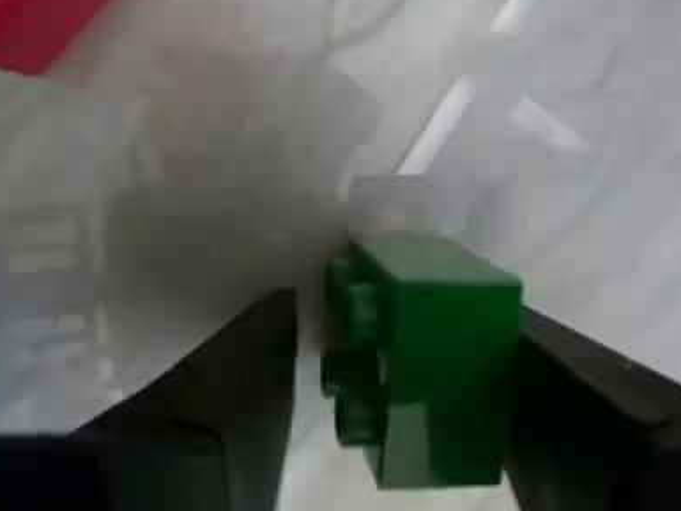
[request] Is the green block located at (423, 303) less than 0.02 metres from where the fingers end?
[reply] Nope.
